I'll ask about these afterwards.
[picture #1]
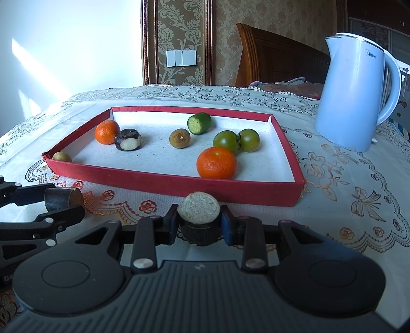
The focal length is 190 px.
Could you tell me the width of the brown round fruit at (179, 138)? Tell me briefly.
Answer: Best guess: 3.0 centimetres.
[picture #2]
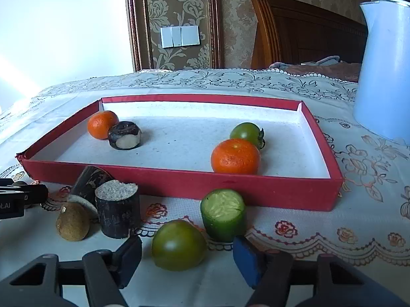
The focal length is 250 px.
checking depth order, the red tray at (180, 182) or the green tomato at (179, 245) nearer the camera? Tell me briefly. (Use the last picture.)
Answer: The green tomato, by the look of it.
